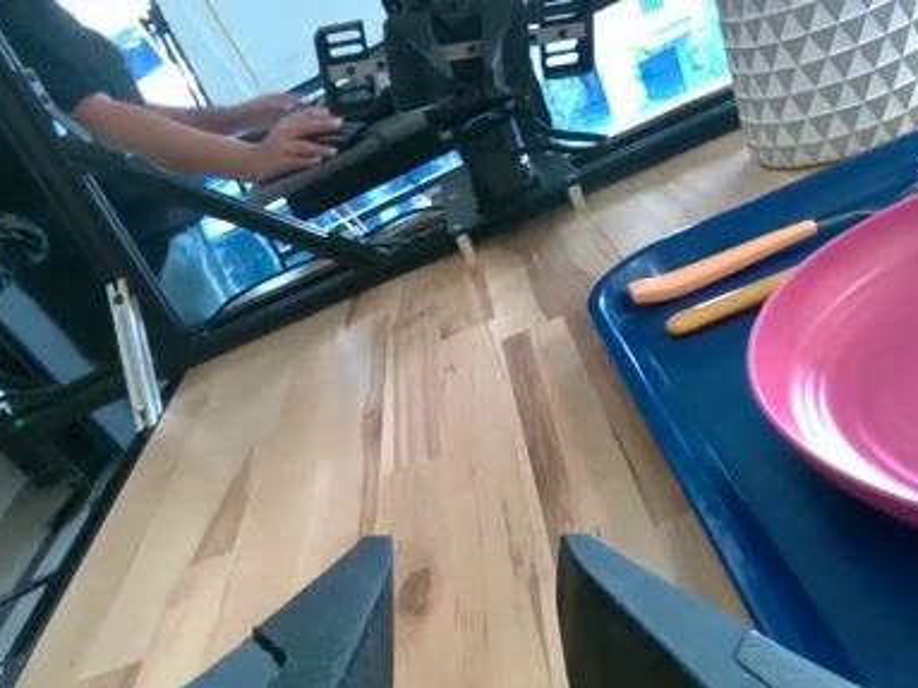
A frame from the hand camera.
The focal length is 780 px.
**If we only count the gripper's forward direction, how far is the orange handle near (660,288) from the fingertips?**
Around 37.1 cm to go.

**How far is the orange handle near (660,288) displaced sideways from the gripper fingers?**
13.8 cm to the right to line up with the orange handle near (660,288).

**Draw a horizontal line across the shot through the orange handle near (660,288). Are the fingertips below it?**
Yes.

